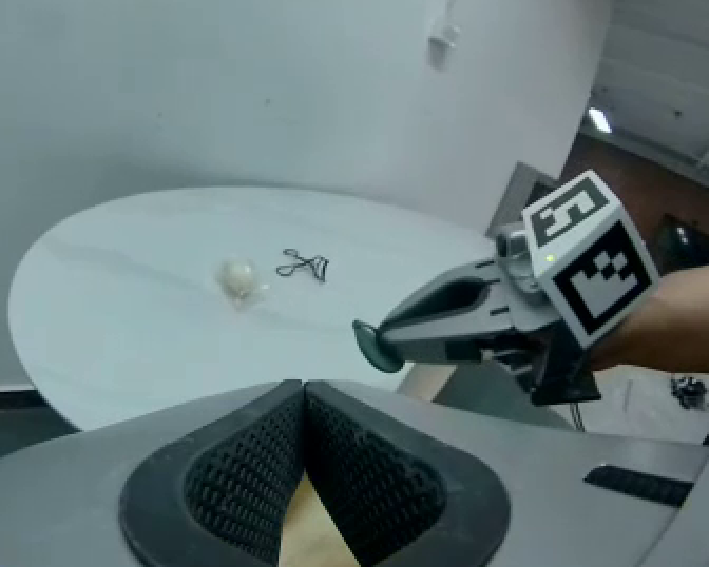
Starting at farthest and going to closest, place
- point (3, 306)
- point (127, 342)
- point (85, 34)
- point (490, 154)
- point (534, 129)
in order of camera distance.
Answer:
1. point (534, 129)
2. point (490, 154)
3. point (3, 306)
4. point (85, 34)
5. point (127, 342)

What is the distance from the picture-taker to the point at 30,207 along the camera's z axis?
44.7 cm

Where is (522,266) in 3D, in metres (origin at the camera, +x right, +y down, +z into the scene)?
(0.118, -0.009, 0.221)

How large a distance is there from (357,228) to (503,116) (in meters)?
1.070

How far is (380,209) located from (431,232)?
0.166 metres

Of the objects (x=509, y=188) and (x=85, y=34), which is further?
(x=509, y=188)

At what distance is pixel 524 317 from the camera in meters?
0.204

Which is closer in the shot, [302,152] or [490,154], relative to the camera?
[302,152]

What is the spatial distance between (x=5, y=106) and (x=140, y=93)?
0.904ft

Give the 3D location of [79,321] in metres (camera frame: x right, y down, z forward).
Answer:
(-0.273, 0.050, 0.253)

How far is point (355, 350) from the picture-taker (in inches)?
15.45

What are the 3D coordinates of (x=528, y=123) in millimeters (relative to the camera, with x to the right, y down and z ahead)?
(948, -798, 1492)

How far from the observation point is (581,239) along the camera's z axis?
15.9 cm

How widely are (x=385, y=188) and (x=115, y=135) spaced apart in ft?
2.766

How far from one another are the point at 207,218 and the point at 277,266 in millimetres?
181

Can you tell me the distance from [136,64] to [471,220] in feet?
5.211

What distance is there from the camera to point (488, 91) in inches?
45.04

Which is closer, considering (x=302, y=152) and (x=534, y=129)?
(x=302, y=152)

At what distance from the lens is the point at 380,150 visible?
96.9 cm

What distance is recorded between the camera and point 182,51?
0.474 m

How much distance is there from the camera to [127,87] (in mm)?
450

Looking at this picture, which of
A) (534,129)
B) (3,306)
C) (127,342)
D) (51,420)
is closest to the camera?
(127,342)

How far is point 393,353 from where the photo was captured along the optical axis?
254 millimetres
